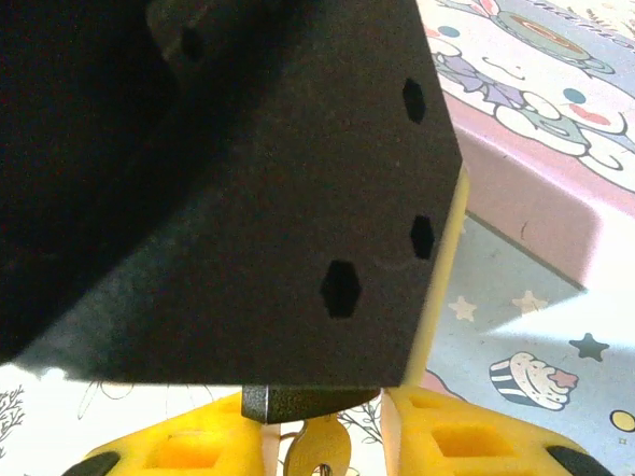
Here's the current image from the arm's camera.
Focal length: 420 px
The point at (x=138, y=470) has a depth from the camera of 0.061 meters.
The point at (x=71, y=414) sits 0.119 meters from the camera.
In the real scene, the small brass-coloured metal key located at (x=315, y=456) and the point at (x=120, y=252) are separated by 0.066 meters, point to point.
